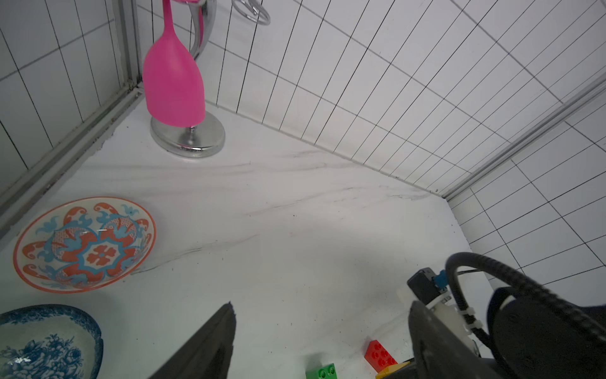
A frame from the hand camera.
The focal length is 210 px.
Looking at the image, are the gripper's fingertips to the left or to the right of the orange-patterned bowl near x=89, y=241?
right

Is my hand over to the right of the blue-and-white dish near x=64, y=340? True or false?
true

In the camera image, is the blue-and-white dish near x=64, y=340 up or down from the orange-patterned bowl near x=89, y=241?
down

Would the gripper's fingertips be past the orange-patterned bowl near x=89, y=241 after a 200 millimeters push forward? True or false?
true

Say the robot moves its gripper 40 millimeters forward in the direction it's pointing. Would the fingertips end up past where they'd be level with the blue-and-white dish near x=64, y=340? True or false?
false

